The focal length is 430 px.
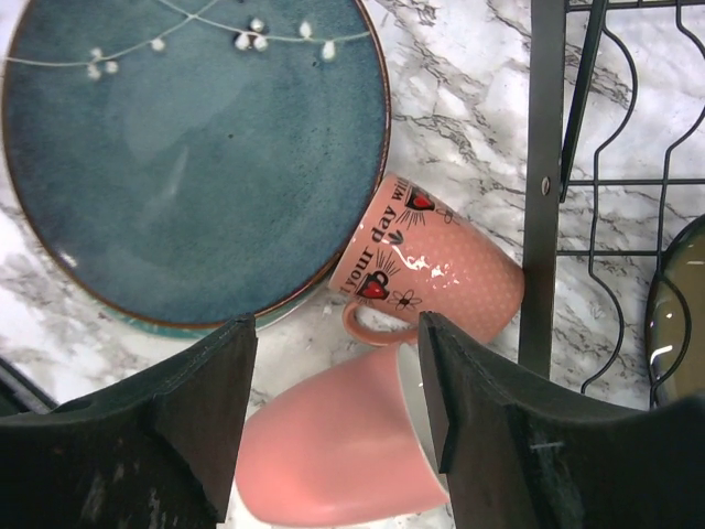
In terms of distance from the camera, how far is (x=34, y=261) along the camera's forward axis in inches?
11.72

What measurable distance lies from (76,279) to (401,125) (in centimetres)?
20.5

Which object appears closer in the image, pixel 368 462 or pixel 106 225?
pixel 368 462

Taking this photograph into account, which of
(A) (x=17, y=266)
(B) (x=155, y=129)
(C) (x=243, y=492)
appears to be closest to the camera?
(C) (x=243, y=492)

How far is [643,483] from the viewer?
0.136 feet

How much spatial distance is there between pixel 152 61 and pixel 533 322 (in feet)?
0.796

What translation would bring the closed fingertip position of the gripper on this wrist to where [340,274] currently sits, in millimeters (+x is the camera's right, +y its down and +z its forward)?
(-1, -16, 58)

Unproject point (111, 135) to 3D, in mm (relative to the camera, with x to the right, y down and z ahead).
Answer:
(-138, -75, 242)

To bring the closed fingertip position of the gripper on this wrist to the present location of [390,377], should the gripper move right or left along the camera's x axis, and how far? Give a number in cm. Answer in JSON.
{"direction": "right", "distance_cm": 2.2}

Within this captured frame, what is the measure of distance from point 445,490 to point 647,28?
26.9 cm

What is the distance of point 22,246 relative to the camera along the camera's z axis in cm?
29.8

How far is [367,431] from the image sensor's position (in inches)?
7.70

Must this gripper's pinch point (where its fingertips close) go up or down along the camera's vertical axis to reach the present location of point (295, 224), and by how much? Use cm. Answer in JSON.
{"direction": "up", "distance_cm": 4.2}

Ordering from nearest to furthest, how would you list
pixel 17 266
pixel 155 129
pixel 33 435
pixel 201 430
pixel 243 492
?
pixel 33 435 < pixel 201 430 < pixel 243 492 < pixel 155 129 < pixel 17 266

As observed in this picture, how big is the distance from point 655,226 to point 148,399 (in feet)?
0.898

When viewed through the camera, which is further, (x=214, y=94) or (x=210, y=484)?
(x=214, y=94)

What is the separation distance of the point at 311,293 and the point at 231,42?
5.51 inches

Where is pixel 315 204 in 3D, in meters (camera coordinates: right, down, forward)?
(-0.021, -0.033, 0.224)

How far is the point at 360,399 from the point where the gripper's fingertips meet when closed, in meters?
0.069

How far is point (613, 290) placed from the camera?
0.824 feet

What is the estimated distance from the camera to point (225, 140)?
0.234m

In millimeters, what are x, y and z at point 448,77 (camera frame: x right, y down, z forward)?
(55, -112, 254)

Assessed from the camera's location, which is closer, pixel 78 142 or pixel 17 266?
pixel 78 142

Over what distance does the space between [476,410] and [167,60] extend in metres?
0.241

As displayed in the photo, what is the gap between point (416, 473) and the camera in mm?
188

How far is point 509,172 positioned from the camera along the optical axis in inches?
10.01

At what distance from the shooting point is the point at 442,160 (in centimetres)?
25.8
